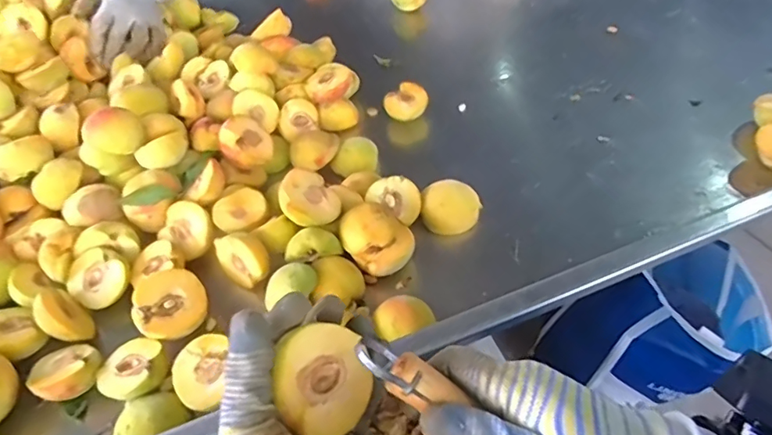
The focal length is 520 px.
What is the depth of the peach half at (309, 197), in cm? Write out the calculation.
Opposite edges: (278, 200), (340, 200)
Physical size ≈ 6.4 cm
Apparent size = 340 - 278 = 62 px
Distance from the camera = focal length · physical size / apparent size = 520 · 6.4 / 62 = 53.7 cm
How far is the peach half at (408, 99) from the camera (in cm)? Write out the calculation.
Opposite edges: (382, 101), (429, 101)
Physical size ≈ 6.2 cm
Apparent size = 429 - 382 = 47 px
Distance from the camera = focal length · physical size / apparent size = 520 · 6.2 / 47 = 68.6 cm
